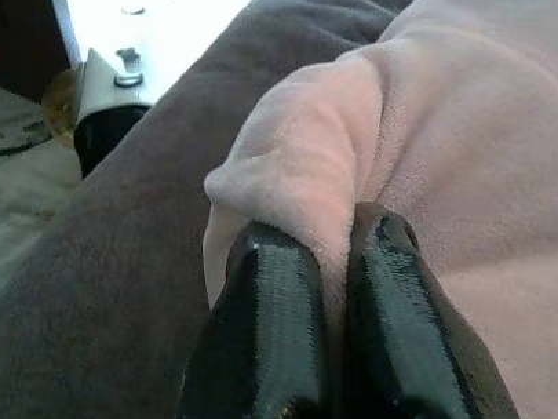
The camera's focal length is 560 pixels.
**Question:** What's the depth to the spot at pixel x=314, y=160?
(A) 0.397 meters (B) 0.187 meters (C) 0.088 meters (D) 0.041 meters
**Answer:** C

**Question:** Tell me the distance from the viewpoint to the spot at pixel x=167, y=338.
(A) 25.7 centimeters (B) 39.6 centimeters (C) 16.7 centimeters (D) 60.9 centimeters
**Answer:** A

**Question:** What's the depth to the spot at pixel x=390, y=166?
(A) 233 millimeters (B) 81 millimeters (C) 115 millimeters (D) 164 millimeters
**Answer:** C

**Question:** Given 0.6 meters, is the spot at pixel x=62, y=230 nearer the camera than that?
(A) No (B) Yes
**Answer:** B

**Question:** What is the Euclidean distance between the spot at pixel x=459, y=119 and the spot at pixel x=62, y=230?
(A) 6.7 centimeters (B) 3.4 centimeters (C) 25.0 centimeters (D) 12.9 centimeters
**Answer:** C

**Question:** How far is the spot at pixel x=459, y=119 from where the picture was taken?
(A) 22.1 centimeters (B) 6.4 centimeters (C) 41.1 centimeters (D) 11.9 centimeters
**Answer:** D

